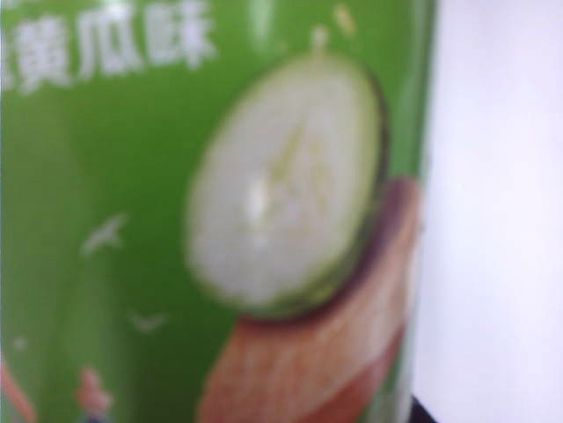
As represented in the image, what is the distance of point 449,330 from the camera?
30.0 cm

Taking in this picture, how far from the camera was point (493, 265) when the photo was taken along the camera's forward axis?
294mm

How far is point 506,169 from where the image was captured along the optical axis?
0.972 feet

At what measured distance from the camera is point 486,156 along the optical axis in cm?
30.2

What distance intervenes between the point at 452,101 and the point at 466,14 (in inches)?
2.75

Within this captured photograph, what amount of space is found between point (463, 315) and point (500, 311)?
0.025 metres

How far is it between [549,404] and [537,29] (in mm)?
268

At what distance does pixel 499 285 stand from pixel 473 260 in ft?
0.080

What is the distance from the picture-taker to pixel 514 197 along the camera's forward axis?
29.3 centimetres

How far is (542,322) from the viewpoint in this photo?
27.9 cm

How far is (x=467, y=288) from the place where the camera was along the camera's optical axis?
0.298m

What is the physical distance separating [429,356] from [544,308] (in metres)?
0.086

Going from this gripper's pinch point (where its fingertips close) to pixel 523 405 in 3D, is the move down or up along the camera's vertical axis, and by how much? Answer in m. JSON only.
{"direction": "down", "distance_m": 0.097}

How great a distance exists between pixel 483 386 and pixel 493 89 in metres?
0.219

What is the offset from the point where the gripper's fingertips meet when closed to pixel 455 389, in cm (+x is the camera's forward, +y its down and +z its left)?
(20.0, 9.2, -13.1)

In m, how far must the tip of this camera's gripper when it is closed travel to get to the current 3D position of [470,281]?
0.249

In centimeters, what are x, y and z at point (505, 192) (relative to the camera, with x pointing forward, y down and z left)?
(29.5, -1.5, -15.9)

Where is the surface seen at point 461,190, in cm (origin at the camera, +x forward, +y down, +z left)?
(30.6, -1.7, -13.2)

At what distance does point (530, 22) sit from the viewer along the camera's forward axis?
0.978 feet

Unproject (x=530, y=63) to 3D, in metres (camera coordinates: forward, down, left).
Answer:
(0.296, -0.110, -0.178)

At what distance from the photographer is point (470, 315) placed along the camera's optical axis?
29.6 cm
